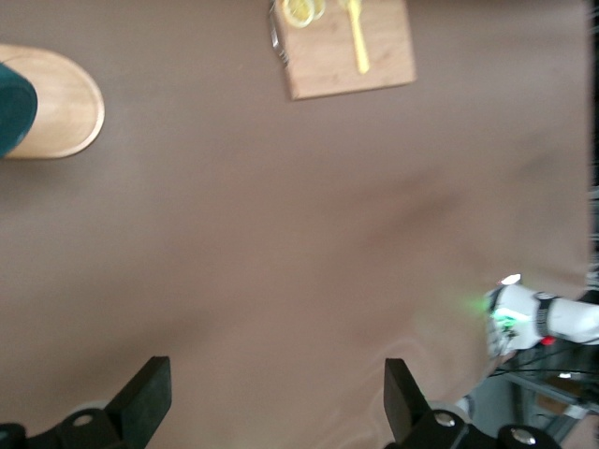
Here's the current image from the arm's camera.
The gripper's vertical error to the dark teal cup, expressed in its own frame, is 0.16 meters up.
In the pointing direction, the distance still to close between the jaws and the dark teal cup is 0.12 meters.
Measured against the claw, the dark teal cup lies left.
